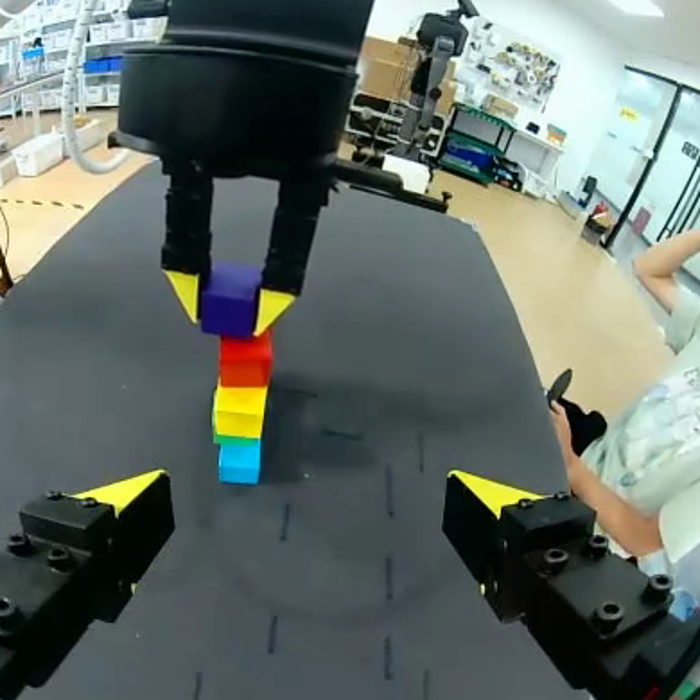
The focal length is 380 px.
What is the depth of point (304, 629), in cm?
20.8
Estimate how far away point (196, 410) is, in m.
0.314
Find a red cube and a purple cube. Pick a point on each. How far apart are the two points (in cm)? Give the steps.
Red cube: at (245, 358), depth ≈ 22.0 cm
Purple cube: at (228, 307), depth ≈ 20.6 cm
Offset across the image ≈ 2.9 cm
Depth offset = 22.0 − 20.6 = 1.4 cm
Distance = √(offset across the image² + depth offset²) = √(2.9² + 1.4²) = 3.2 cm
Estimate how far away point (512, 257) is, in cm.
226.6
